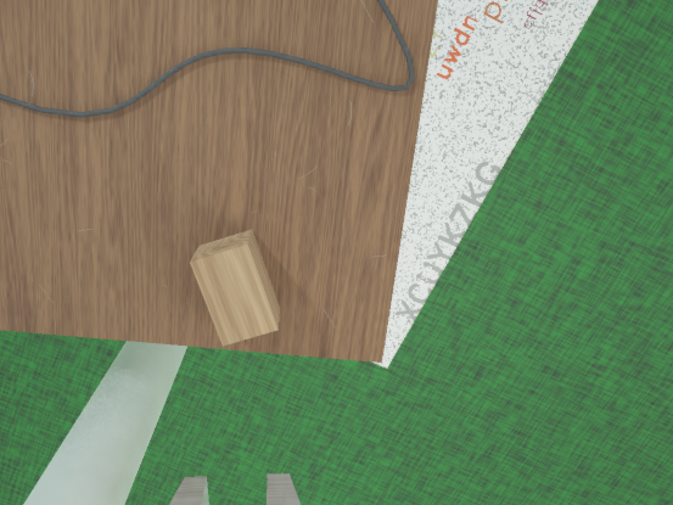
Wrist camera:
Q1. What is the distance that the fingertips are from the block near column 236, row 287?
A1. 26.5 cm

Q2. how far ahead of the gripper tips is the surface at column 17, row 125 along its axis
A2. 30.0 cm

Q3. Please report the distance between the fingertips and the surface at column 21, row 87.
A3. 34.0 cm

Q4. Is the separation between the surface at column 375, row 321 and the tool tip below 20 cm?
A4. no

